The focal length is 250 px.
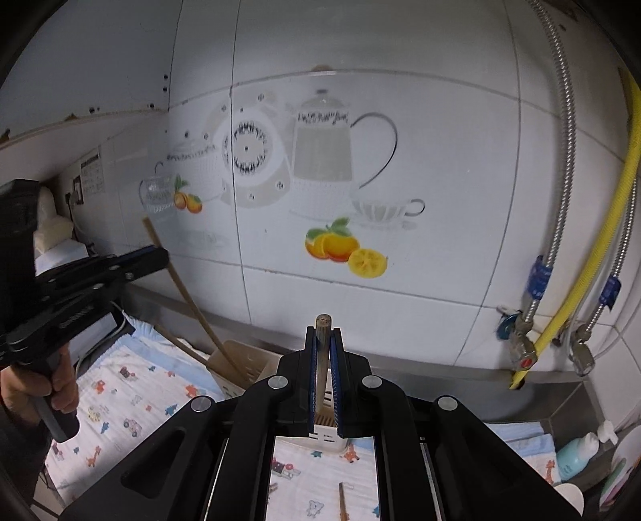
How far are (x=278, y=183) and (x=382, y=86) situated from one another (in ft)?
0.525

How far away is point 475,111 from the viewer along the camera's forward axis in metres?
0.177

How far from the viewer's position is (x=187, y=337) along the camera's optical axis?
17.14 inches

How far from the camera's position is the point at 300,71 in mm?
211

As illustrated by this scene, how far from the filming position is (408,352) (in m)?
0.320

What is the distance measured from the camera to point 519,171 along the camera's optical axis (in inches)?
7.23

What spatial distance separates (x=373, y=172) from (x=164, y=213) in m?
0.336

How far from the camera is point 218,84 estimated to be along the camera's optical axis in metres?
0.237

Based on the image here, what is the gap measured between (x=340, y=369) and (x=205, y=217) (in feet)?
1.031

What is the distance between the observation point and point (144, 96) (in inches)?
8.57

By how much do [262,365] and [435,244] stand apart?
0.269 meters

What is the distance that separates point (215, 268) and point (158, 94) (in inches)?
11.61

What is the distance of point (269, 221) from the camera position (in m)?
0.300

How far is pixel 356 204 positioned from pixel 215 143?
0.198 m

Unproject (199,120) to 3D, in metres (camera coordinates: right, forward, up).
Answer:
(-0.163, 0.266, 0.192)

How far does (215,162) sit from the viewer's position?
28.6 centimetres

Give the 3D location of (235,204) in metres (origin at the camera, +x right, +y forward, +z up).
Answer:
(-0.111, 0.305, 0.074)

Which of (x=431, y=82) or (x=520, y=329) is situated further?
(x=520, y=329)

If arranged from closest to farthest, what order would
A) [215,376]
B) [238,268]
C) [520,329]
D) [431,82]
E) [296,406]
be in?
[296,406]
[431,82]
[520,329]
[215,376]
[238,268]

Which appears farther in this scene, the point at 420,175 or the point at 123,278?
the point at 420,175

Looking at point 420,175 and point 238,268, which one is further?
point 238,268

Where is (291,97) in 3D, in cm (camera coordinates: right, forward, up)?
(-3.2, 22.7, 18.0)

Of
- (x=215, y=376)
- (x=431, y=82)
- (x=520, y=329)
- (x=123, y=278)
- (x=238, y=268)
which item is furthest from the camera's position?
(x=238, y=268)
